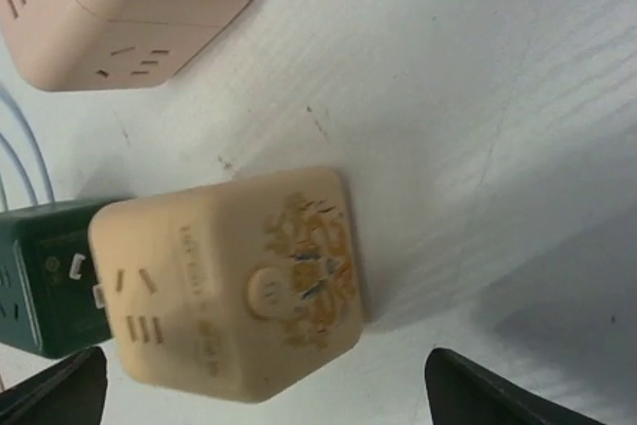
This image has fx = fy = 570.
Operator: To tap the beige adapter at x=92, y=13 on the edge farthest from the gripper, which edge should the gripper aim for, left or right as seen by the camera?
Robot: left
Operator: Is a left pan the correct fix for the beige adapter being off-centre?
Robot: yes
